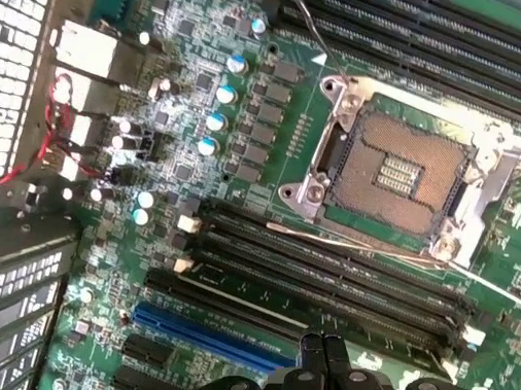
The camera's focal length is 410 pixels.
Grasp planning: width of the empty CPU socket at pixel (401, 172)?
58 mm

Looking at this photo, what's the depth of the empty CPU socket at pixel (401, 172)?
200 mm

